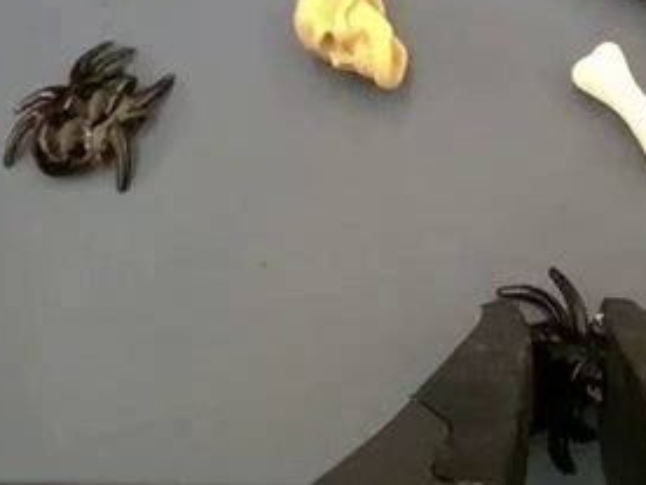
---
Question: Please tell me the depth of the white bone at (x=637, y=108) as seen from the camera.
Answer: 116 mm

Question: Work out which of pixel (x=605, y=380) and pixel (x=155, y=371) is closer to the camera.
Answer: Pixel (x=605, y=380)

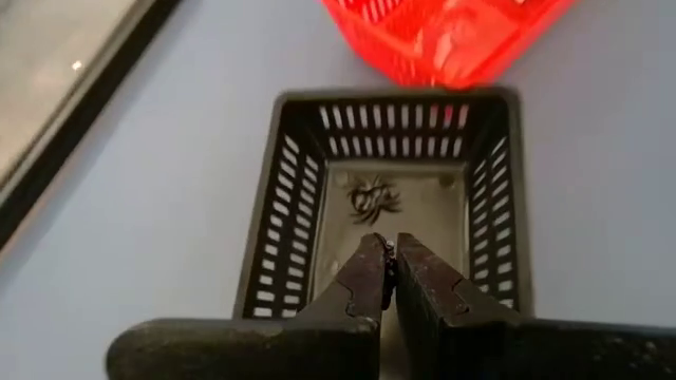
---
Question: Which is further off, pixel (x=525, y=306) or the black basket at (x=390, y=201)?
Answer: The black basket at (x=390, y=201)

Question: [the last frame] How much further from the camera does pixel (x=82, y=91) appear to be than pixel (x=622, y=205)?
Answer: 90 mm

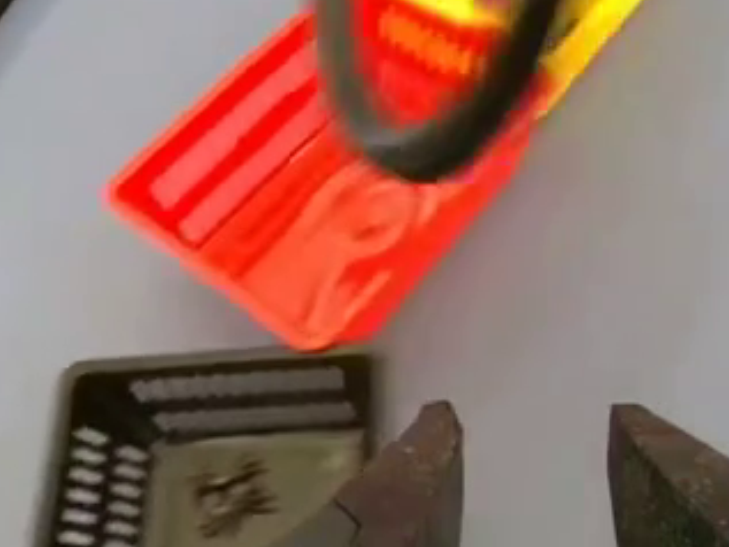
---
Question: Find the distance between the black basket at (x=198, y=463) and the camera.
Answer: 296 mm

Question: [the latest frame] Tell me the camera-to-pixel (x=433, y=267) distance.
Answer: 327 mm

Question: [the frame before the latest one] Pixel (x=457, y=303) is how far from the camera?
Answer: 63 mm

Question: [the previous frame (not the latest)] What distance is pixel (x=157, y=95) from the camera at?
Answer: 266 mm

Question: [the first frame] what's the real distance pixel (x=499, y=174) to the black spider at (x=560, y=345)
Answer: 31 mm

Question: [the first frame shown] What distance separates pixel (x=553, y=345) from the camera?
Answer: 108 mm

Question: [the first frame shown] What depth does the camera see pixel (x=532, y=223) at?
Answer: 119 mm

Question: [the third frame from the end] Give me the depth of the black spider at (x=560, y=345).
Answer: 108 mm

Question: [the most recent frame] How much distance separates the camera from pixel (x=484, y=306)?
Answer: 315 mm

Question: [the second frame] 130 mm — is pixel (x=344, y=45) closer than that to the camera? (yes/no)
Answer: No

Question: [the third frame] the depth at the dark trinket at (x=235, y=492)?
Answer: 289 mm

